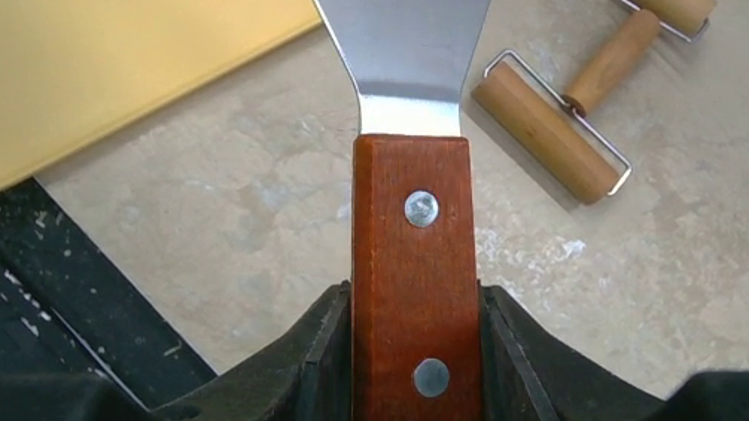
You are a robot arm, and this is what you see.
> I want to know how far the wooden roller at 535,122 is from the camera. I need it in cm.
40.0
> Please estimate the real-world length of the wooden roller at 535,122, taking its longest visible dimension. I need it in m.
0.103
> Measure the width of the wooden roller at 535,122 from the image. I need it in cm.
3.1
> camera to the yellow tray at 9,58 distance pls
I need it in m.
0.354
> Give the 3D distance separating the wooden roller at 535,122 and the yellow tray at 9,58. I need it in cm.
30.3
